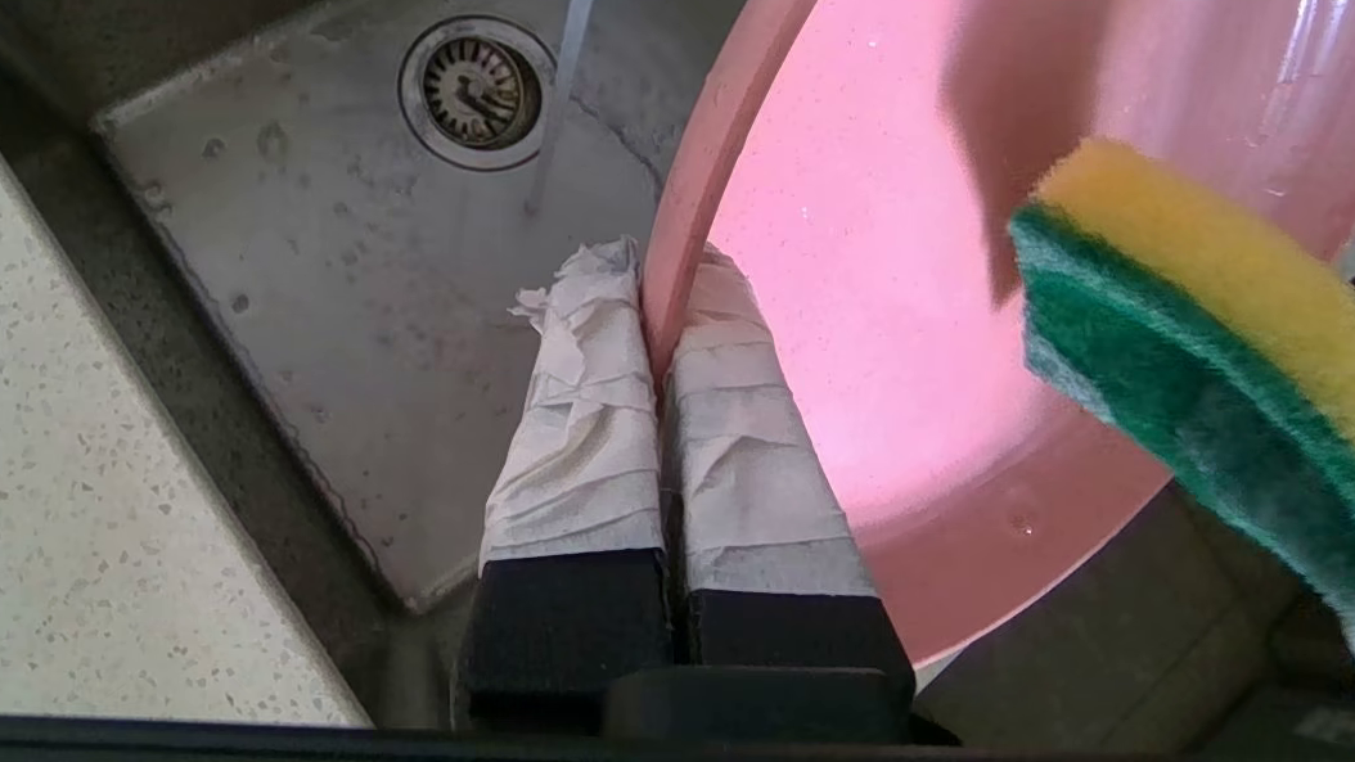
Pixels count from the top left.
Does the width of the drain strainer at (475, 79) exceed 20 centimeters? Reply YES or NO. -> NO
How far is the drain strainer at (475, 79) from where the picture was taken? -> approx. 22.8 inches
